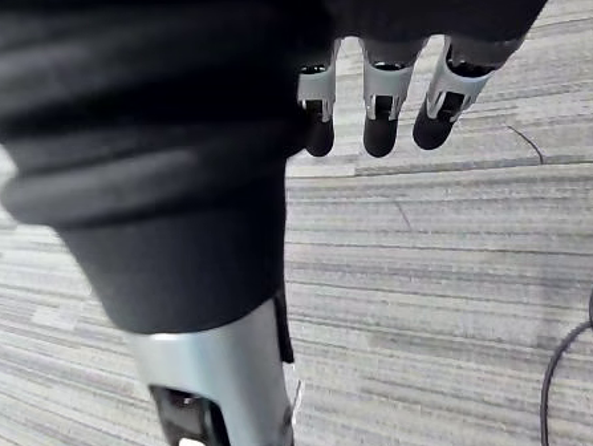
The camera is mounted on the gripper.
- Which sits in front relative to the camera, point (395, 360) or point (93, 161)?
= point (93, 161)
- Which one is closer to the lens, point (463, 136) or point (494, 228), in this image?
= point (494, 228)
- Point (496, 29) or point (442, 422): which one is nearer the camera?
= point (496, 29)
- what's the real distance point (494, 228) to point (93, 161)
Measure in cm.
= 51.1
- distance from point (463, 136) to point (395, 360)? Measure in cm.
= 33.0
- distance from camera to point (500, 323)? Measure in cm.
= 43.0
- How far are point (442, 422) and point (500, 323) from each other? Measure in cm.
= 12.6
